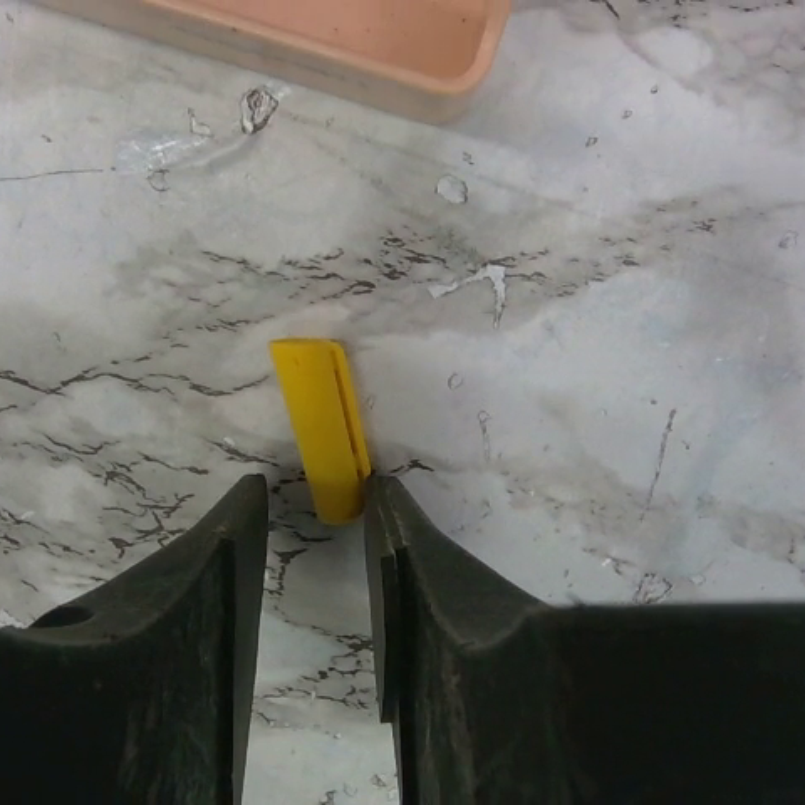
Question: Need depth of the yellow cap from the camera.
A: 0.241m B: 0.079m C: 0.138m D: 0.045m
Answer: C

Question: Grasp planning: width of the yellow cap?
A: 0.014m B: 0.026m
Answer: A

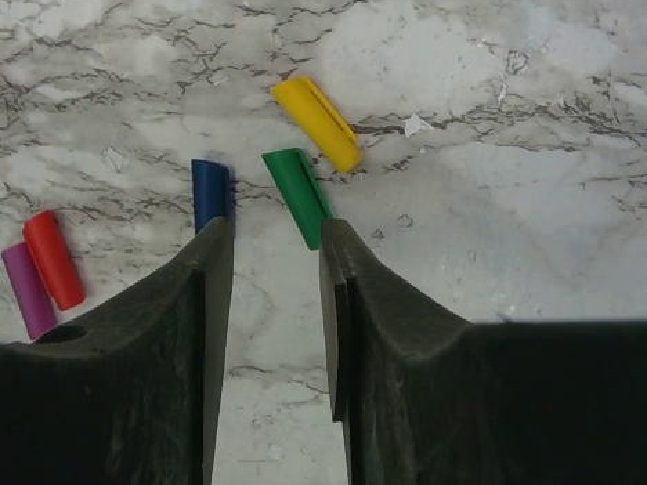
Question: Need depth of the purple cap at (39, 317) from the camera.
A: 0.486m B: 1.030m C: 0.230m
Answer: C

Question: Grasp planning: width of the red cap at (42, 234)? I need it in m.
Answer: 0.013m

